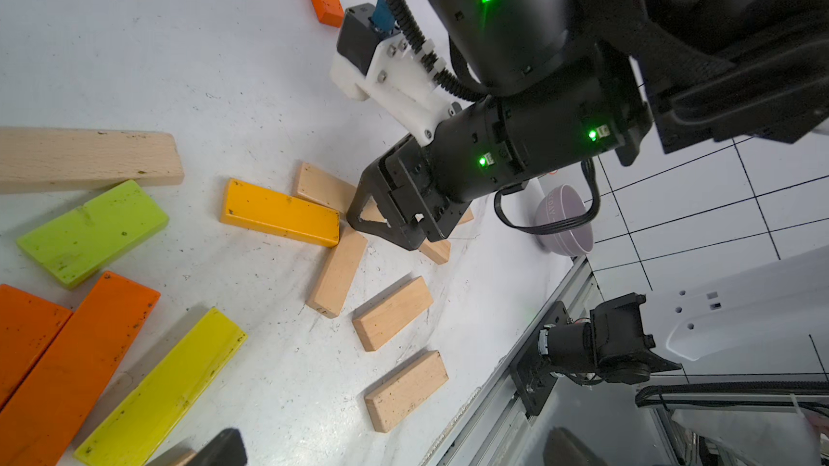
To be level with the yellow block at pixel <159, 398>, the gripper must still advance 0.064 m.
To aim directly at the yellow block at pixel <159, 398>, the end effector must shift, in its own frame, down.
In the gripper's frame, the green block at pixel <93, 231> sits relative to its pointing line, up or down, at 0.021 m up.
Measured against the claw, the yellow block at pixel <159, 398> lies left.
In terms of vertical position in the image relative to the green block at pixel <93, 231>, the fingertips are further down.
